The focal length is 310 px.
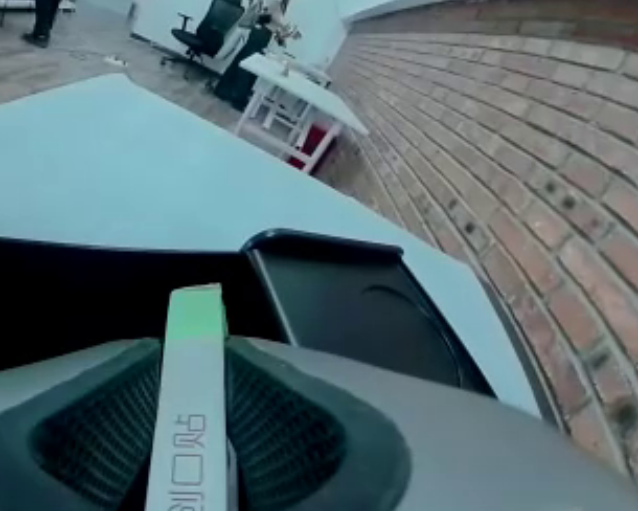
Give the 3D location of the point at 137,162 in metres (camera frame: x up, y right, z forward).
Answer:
(0.087, -0.173, 0.261)

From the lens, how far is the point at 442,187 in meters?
0.904

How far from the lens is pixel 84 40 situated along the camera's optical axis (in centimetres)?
207.7

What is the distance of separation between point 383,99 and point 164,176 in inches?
59.49

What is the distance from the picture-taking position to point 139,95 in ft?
1.179

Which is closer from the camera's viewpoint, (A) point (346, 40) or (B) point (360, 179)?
(B) point (360, 179)

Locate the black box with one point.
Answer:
[97, 294]

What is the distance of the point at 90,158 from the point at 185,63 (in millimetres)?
3800

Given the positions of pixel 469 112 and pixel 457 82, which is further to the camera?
pixel 457 82

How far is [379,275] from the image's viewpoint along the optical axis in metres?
0.220

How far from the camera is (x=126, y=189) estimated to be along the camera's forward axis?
22.8 centimetres

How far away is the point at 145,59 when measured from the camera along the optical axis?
2.561 metres

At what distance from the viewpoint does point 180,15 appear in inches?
105.35

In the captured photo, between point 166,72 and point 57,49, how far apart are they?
113.8cm

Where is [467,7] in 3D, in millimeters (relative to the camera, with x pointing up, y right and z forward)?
(908, 668, 1058)

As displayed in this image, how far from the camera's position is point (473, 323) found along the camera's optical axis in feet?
1.533

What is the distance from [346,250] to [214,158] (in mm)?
240

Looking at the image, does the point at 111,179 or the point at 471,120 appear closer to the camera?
the point at 111,179
